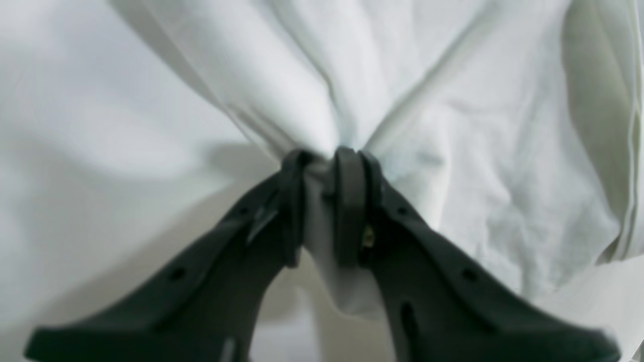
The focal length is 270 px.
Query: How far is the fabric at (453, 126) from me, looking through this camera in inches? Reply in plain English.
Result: Estimated at 4.8 in.
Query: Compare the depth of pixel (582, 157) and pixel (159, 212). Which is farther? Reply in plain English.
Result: Pixel (582, 157) lies farther out.
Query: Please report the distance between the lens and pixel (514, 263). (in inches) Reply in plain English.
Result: I'd estimate 5.1 in.
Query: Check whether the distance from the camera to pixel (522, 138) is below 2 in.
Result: no
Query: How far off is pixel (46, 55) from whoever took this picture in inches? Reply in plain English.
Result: That's 3.5 in.
